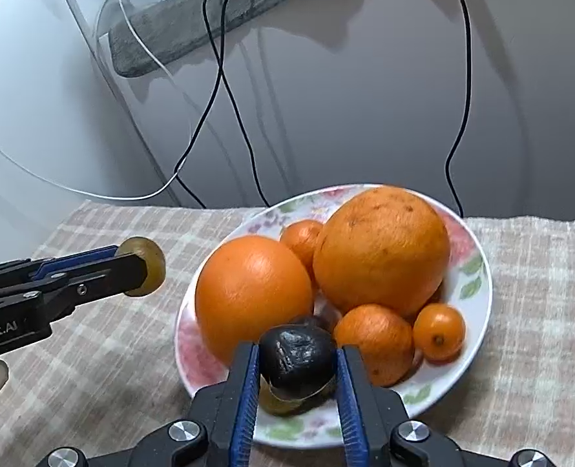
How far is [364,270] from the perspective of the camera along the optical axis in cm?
18.1

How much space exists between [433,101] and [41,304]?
369mm

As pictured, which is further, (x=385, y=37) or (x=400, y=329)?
(x=385, y=37)

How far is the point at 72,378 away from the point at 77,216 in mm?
266

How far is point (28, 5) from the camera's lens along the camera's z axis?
0.393m

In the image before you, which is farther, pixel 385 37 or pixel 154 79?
pixel 154 79

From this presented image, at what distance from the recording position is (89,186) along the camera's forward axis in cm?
53.3

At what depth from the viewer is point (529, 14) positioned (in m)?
0.255

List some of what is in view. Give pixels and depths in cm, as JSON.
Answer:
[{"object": "small dark wrinkled fruit", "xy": [295, 354], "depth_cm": 11.4}]

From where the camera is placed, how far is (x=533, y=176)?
0.359m

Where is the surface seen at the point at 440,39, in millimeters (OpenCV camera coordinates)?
(138, -179, 315)

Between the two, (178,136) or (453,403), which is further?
(178,136)

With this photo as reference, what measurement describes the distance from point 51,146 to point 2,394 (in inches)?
13.33

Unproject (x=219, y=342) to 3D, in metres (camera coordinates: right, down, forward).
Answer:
(-0.033, 0.054, 0.189)

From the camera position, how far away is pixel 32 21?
406 mm

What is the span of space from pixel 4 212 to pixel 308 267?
42.3 centimetres

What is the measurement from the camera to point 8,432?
0.768ft

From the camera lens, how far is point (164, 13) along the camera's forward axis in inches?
16.20
